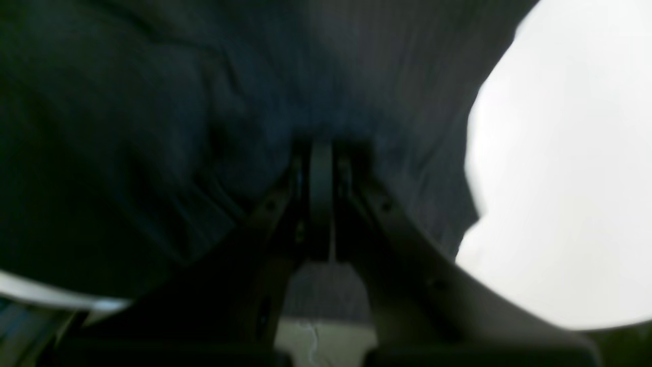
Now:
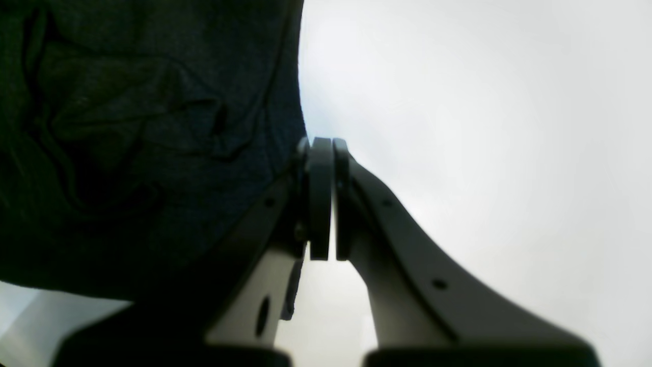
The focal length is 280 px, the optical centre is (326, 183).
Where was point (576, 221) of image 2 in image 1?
[631, 51]
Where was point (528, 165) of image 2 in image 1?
out of view
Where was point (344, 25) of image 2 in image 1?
out of view
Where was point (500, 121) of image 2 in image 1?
out of view
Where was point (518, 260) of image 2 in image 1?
[549, 110]
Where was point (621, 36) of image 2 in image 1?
out of view
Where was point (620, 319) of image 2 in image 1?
out of view
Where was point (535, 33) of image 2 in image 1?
out of view
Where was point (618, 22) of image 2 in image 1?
out of view
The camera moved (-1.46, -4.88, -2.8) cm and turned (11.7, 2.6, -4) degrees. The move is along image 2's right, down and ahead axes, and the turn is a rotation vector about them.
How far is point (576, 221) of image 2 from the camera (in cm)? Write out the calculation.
Same point in image 1: (631, 51)
Lens distortion: too large to triangulate
Depth ≈ 17.4 cm
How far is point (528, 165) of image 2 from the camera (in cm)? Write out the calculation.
Same point in image 1: out of view, so can't triangulate
Depth ≈ 16.6 cm
